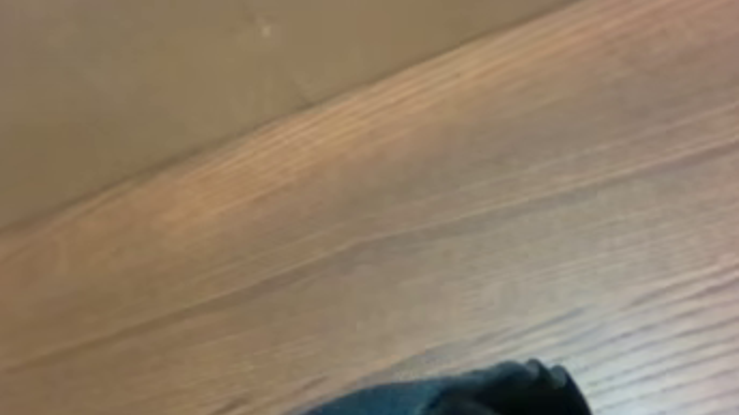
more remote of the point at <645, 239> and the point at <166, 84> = The point at <166, 84>.
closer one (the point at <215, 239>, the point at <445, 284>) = The point at <445, 284>.
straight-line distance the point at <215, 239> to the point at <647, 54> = 38.7 cm.
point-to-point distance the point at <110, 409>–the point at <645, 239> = 45.3 cm.
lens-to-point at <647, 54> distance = 55.8 cm.
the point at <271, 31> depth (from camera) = 57.8 cm.
